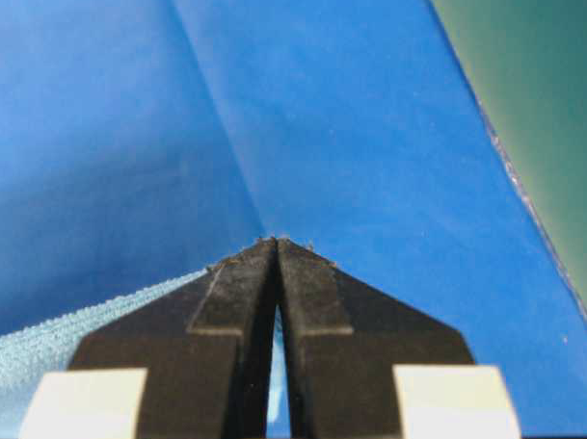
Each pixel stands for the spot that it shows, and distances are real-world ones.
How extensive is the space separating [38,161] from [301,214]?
149mm

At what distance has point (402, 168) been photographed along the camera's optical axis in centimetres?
39.1

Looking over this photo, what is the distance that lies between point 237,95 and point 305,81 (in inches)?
1.78

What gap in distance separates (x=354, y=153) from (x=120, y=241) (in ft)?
0.491

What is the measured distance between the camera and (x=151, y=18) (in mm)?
392

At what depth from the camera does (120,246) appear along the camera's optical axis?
0.334m

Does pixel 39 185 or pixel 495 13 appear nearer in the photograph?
pixel 39 185

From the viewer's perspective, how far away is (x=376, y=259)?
0.363 meters

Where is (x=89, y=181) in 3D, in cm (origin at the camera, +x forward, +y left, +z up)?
(34.4, 11.3, 2.1)

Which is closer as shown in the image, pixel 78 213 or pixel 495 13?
pixel 78 213

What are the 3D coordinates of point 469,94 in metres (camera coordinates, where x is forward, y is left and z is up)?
(0.428, -0.120, 0.085)

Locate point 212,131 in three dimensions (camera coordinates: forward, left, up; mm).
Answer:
(371, 48, 52)

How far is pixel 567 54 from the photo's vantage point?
1.518 feet

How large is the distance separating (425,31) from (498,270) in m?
0.174

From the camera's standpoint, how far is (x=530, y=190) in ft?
1.366

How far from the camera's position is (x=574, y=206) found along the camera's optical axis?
418mm

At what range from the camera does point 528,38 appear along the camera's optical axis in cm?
46.3

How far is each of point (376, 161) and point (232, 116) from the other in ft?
0.302

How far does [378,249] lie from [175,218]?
0.118 meters

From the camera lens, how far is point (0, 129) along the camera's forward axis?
1.129ft
